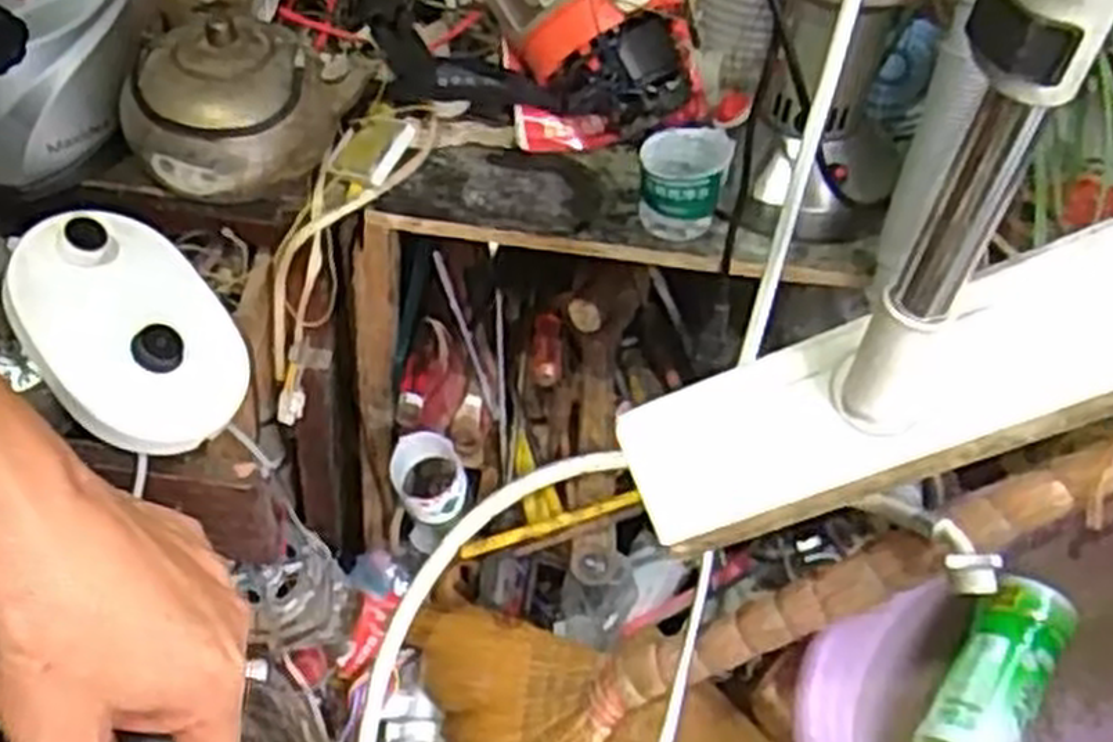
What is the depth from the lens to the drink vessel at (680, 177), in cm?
82.2
